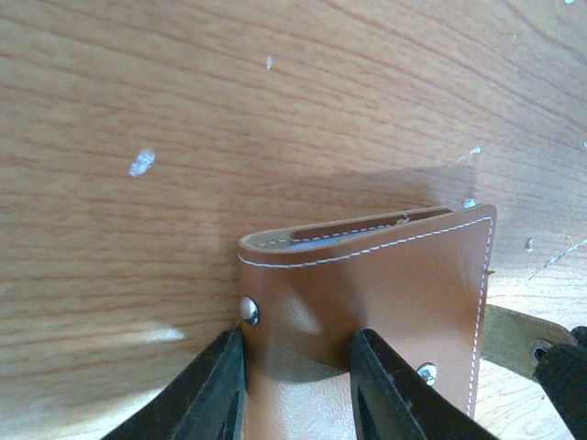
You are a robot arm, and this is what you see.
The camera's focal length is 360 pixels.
10 cm — is the surface at (358, 72) closer than that to the camera? Return a boolean.
True

Say whether the surface at (124, 371) is located less than 4 cm from the camera that shot this. Return a boolean.
False

Now find how far the surface at (365, 219) is from the surface at (124, 371). Report lengths in cm. Answer in a sentence.
The distance separating the surface at (124, 371) and the surface at (365, 219) is roughly 7.1 cm.

Can you tell if the surface at (384, 62) is more than 20 cm away from the camera? Return a boolean.
False

Let me know the depth of the surface at (249, 343). Report lengths in cm. Answer in a sentence.
The distance from the camera to the surface at (249, 343) comes out to 8.7 cm.

